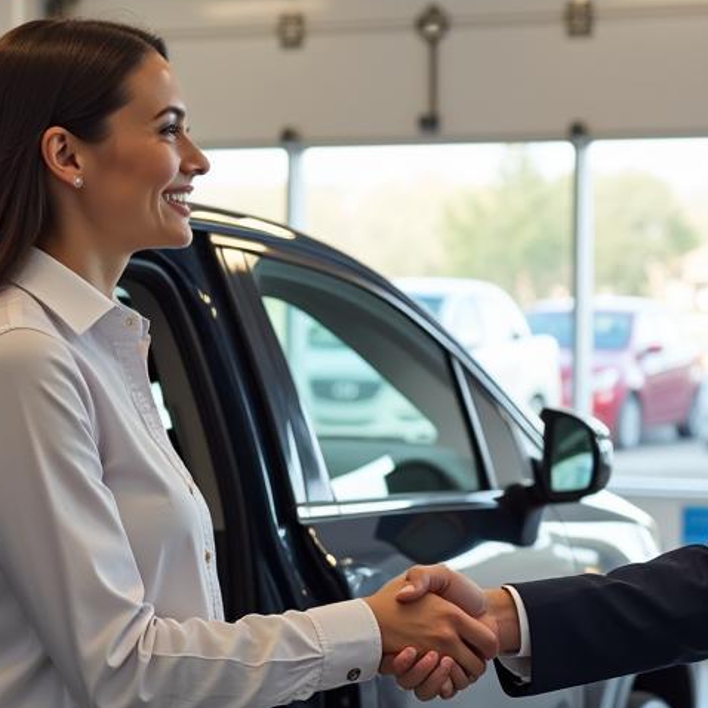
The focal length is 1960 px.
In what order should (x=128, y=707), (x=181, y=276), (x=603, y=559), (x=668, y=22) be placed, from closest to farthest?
(x=128, y=707) → (x=181, y=276) → (x=603, y=559) → (x=668, y=22)

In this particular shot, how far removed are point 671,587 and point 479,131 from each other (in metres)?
8.03

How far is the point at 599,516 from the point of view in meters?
3.76

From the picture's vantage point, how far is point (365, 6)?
10314mm

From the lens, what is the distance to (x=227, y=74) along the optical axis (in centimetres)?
1069

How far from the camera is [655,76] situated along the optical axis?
970cm

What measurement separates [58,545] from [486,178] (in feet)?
28.4

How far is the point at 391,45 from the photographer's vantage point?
10283 millimetres

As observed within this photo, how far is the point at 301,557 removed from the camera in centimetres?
264

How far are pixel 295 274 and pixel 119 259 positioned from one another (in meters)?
1.01

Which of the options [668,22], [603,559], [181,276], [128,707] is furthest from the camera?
[668,22]

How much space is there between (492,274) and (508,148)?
0.66 metres

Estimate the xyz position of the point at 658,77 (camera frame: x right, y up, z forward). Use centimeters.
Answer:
(150, 136, 970)

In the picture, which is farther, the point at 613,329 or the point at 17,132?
the point at 613,329

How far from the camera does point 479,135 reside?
10.1 metres

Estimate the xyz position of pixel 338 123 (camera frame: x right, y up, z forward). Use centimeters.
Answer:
(-8, 121, 1045)

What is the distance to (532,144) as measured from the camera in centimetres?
1012

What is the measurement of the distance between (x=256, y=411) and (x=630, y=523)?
4.79 ft

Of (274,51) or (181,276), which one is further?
(274,51)

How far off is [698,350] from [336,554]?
7.57 meters

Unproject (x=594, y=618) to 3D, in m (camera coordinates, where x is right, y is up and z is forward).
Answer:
(0.27, -0.30, 2.21)

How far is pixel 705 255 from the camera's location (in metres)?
9.89
